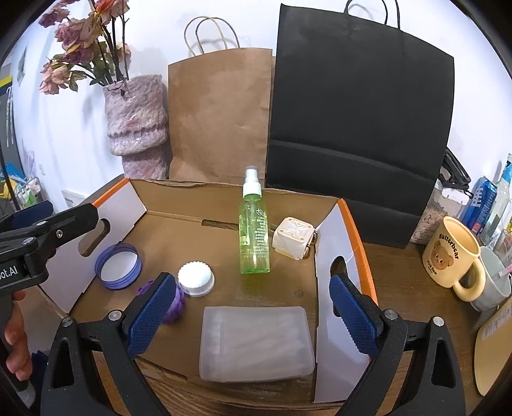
Question: Suppose the picture is shown in a mirror. Does the cardboard box at column 176, row 224 then appear on the right?
Options: no | yes
Answer: yes

Question: If the wrist turned the camera away from the purple toothed cap at column 176, row 309, would it be turning left or right?
Options: left | right
Answer: right

Question: One statement says the purple toothed cap at column 176, row 309 is right of the image centre; another says it is left. Which should be accepted, the second or the first?
Options: the first | the second
Answer: the second

Question: If someone blew on the cardboard box at column 176, row 224 from the side facing away from the middle of the photo, which way would it drift in the image, left or right?
Options: right | left
Answer: right

